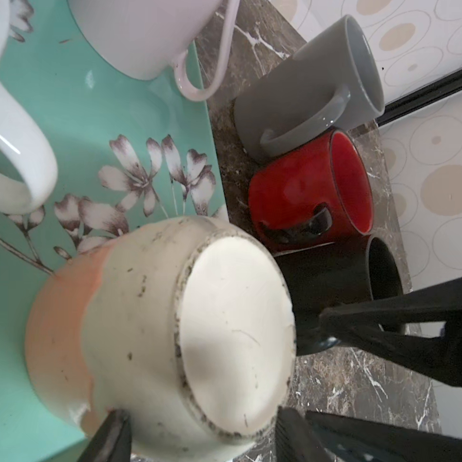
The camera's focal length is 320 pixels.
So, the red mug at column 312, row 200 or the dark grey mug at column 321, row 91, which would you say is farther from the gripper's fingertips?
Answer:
dark grey mug
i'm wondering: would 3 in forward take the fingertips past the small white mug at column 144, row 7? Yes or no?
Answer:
no
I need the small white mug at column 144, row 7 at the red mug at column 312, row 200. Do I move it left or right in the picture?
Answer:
right
